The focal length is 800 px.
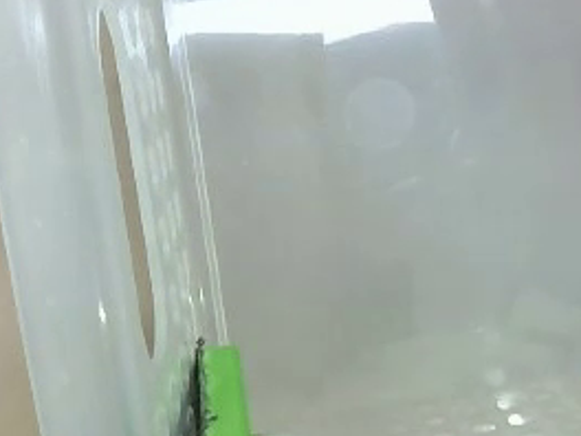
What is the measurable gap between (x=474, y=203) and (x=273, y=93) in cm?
5.6

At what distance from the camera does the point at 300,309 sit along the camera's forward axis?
0.670 feet

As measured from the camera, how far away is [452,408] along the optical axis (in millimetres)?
205

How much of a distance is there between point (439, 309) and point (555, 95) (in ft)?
0.20

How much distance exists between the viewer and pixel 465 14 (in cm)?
18.5

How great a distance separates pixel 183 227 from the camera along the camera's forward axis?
18.7 centimetres

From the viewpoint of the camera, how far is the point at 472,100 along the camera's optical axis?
19.0cm

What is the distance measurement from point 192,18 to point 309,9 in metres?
0.03

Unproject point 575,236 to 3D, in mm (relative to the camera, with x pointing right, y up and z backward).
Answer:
(73, -6, -197)

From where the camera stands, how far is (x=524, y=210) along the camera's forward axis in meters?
0.20

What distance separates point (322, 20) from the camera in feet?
0.61

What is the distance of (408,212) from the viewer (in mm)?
196

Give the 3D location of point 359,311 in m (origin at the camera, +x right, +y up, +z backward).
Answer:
(0.018, -0.024, -0.203)

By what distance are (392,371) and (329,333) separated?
0.02m

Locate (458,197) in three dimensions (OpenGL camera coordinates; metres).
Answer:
(0.042, 0.005, -0.195)

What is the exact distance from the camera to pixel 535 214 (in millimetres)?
196

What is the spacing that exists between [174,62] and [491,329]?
105mm

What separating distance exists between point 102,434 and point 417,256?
116 mm
